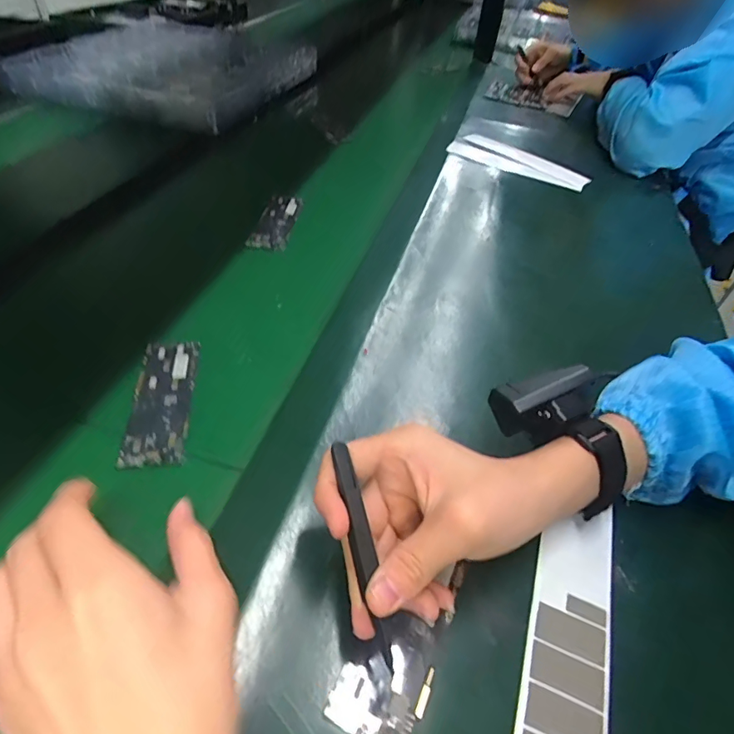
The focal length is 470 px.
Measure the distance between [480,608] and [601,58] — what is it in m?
1.277

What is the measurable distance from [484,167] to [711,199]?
1.342ft

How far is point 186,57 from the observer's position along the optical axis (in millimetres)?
874

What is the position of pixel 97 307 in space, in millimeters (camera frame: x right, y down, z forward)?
(-467, -103, 810)

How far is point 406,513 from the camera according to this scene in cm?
27.1

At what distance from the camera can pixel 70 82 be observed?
2.444ft

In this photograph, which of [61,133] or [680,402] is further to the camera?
[61,133]

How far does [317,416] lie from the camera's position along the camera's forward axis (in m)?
0.358

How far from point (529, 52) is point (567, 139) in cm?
36.6

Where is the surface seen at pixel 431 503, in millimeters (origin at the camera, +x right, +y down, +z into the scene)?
(34, 72, 247)

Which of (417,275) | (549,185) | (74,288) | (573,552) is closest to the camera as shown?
(573,552)

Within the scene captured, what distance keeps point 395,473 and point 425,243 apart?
351mm

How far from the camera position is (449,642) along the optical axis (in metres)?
0.261

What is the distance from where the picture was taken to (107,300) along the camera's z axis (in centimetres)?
81.4

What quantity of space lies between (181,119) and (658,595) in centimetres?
83.2

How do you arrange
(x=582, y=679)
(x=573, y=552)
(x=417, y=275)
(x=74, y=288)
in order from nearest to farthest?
(x=582, y=679) < (x=573, y=552) < (x=417, y=275) < (x=74, y=288)

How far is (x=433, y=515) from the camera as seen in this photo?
9.30 inches

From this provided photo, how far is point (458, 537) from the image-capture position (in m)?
0.226

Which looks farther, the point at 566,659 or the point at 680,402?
the point at 680,402

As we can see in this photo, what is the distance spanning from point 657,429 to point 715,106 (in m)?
0.549

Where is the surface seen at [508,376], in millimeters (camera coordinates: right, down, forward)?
(128, 9, 424)

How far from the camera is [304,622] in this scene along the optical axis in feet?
1.058

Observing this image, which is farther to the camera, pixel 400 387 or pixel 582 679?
pixel 400 387
